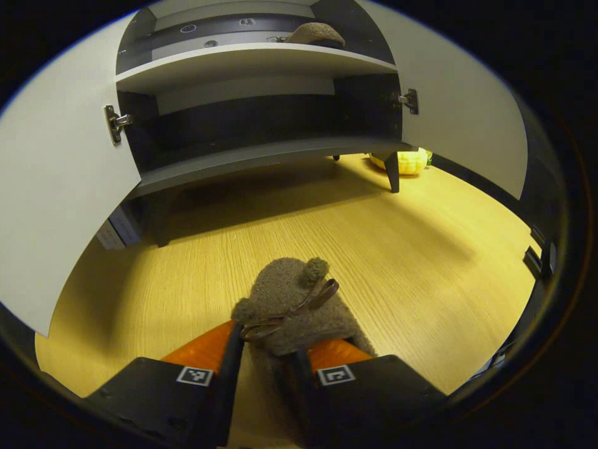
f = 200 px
How much distance lies between the wooden floor at [415, 250] and the spot at [398, 108], point to point in inches? No need to be exact.
12 inches.
How much distance lies between the spot at [383, 246] and the spot at [385, 100], point to point in inches? No need to be exact.
13 inches.
How much distance lies between the spot at [349, 325] and the spot at [333, 133], point to point in inches? No need to be exact.
15 inches.
How much distance lies between the spot at [250, 277] and the spot at [204, 342], point to point in inches? No need to be exact.
5 inches.
How far away does the wooden floor at [415, 250] sit from the point where this was shot in inches? No need to be exact.
10 inches.
Looking at this photo, what's the depth of the spot at [333, 133] in inches? No need to be exact.
15 inches.
Which one is deeper in the image, the spot at [204, 342] or the spot at [349, 325]?
The spot at [349, 325].
